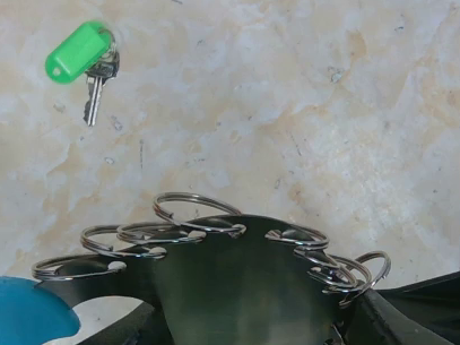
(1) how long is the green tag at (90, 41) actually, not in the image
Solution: 47 mm
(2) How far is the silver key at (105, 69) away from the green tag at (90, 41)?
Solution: 19 mm
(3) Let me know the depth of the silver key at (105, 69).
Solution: 292 mm
